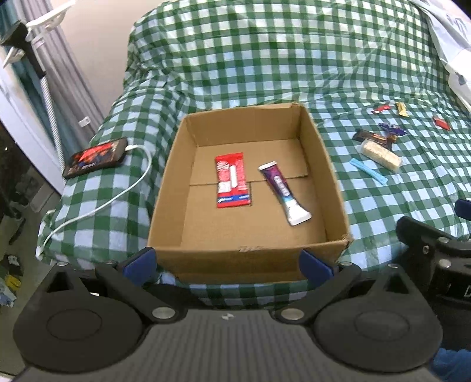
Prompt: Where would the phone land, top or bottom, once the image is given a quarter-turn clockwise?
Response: Top

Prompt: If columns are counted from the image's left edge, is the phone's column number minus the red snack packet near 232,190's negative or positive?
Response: Negative

